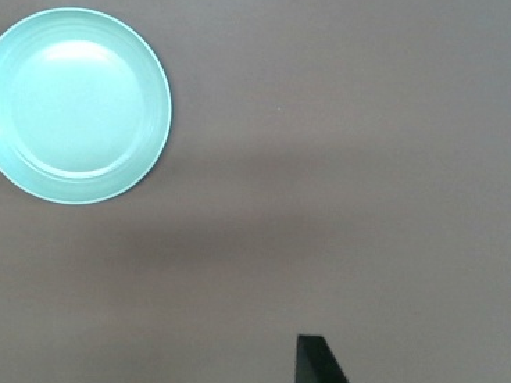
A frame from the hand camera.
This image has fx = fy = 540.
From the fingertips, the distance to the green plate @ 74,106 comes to 0.422 m.
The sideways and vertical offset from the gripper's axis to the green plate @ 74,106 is 0.094 m left and 0.060 m up.
